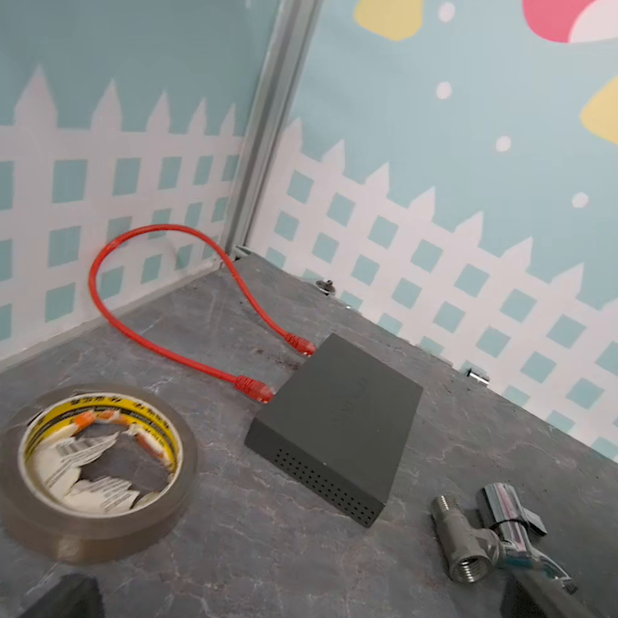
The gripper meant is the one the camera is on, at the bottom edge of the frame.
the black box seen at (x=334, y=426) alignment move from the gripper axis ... right: 3 cm, then down: 9 cm
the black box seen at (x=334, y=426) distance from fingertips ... 21 cm
